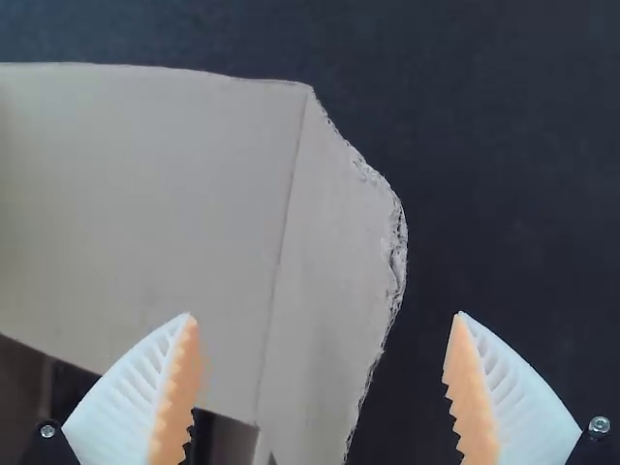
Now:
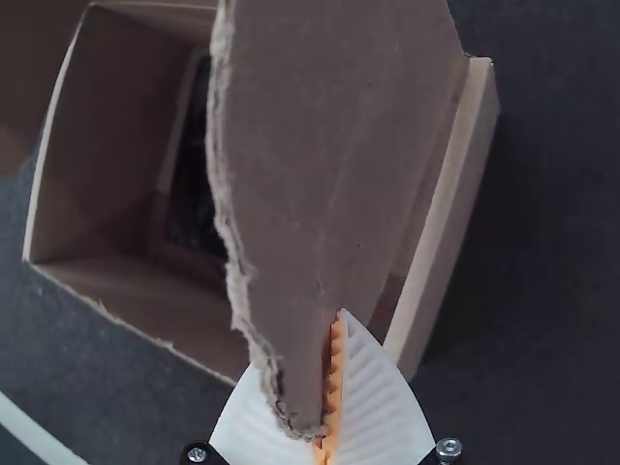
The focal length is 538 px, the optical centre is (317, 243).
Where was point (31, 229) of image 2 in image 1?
out of view
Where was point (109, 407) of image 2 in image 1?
out of view
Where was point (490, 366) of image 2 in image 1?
out of view
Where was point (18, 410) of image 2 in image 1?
out of view
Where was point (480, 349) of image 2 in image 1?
out of view
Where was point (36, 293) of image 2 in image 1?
out of view
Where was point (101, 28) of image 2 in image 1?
out of view
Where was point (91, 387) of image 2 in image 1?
out of view
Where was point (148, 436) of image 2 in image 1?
out of view
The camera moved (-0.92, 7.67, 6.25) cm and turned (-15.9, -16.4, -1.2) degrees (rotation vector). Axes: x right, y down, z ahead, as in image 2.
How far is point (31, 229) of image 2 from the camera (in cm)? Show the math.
Same point in image 1: out of view, so can't triangulate
Estimated depth ≈ 21.1 cm
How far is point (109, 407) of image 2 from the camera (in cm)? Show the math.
Same point in image 1: out of view, so can't triangulate
Estimated depth ≈ 32.0 cm
